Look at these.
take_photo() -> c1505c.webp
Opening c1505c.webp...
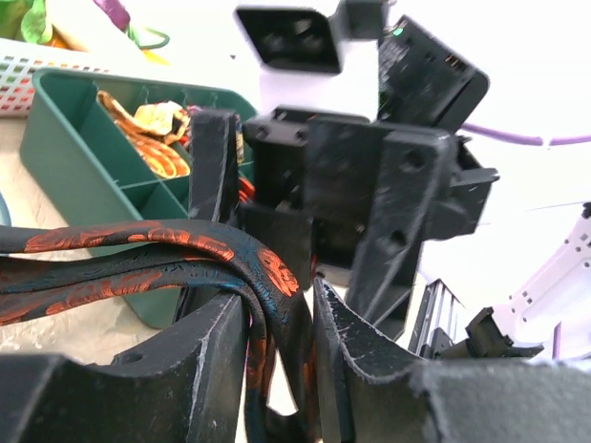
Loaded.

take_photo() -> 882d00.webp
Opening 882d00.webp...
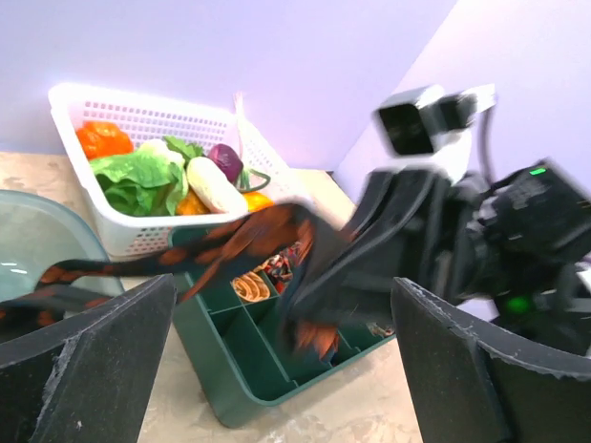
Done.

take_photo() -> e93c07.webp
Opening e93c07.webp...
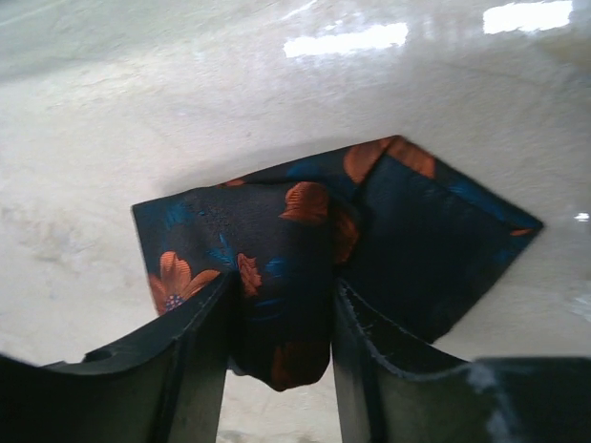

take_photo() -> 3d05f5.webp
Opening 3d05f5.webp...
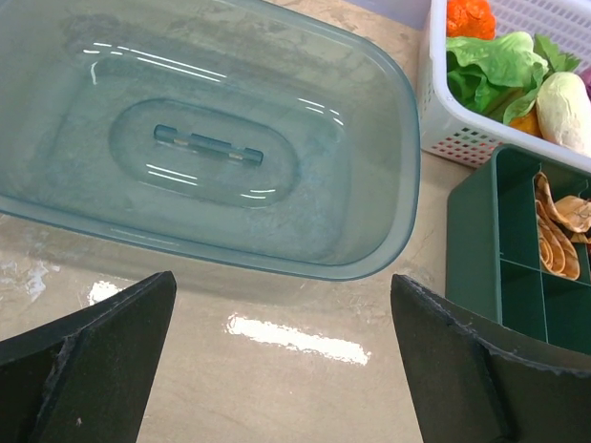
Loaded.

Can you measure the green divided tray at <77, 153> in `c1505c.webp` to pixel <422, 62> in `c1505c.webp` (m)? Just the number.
0.25

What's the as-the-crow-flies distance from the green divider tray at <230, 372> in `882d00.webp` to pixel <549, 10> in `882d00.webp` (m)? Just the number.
0.85

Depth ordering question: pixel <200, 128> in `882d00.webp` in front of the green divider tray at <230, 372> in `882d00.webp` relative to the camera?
No

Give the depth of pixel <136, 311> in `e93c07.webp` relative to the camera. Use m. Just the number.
0.23

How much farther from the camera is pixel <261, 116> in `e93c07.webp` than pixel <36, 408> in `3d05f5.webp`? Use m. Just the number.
0.08

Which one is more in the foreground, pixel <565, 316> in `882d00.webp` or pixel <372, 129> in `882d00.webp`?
pixel <565, 316> in `882d00.webp`

